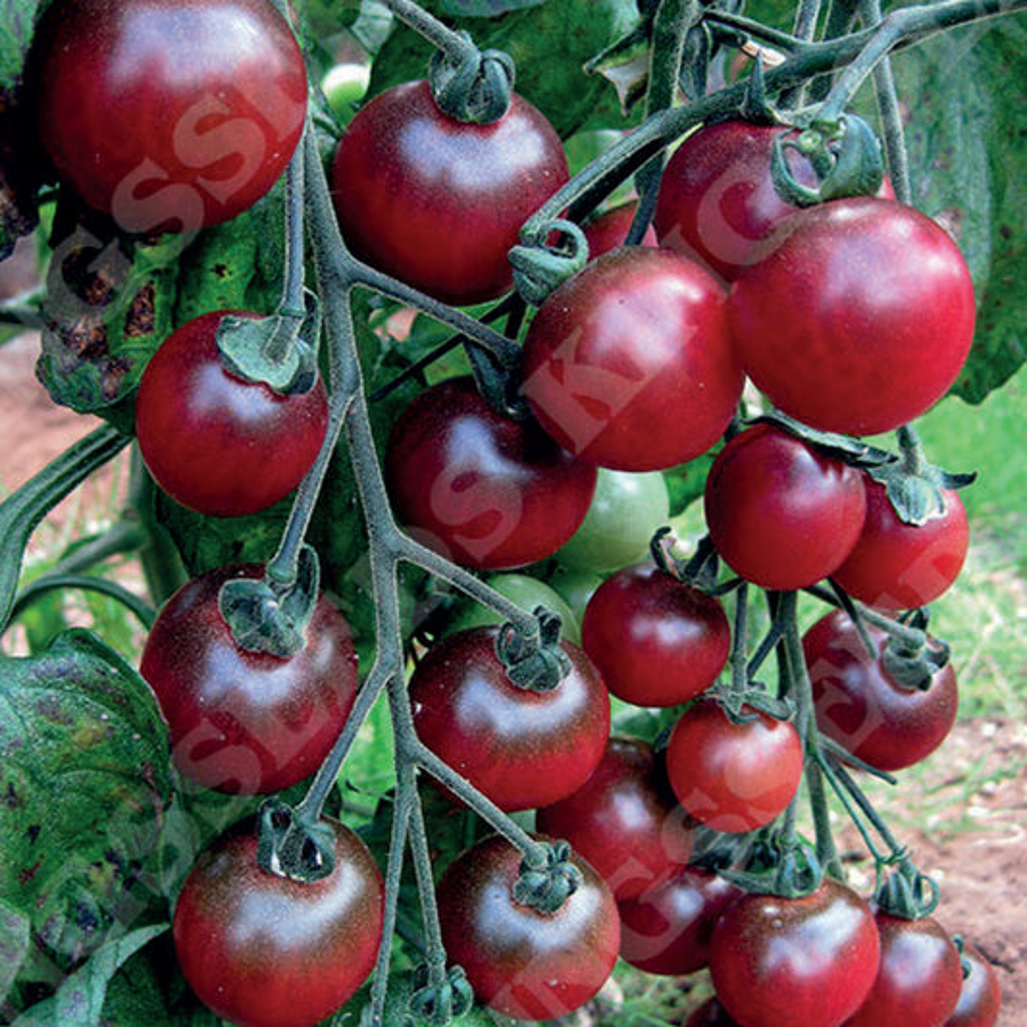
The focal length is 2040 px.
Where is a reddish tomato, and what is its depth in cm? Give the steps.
Pixel: (854, 316)
Edge pixels: (748, 372), (962, 259)
Size in the image = sqrt((962 - 748)**2 + (372 - 259)**2) = 242 px
Actual size ~ 3.3 cm
Distance from the camera = focal length * actual size / size in the image = 2040 * 3.3 / 242 = 27.8 cm
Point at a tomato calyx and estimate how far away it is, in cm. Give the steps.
Pixel: (272, 607)
Edge pixels: (234, 638), (318, 569)
Size in the image = sqrt((318 - 234)**2 + (638 - 569)**2) = 109 px
Actual size ~ 1.6 cm
Distance from the camera = focal length * actual size / size in the image = 2040 * 1.6 / 109 = 29.9 cm
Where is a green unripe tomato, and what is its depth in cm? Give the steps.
Pixel: (525, 600)
Edge pixels: (459, 605), (573, 611)
Size in the image = sqrt((573 - 459)**2 + (611 - 605)**2) = 114 px
Actual size ~ 2.3 cm
Distance from the camera = focal length * actual size / size in the image = 2040 * 2.3 / 114 = 41.2 cm
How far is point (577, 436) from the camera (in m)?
0.300
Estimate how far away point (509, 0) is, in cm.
37.4
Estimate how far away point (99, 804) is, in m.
0.332
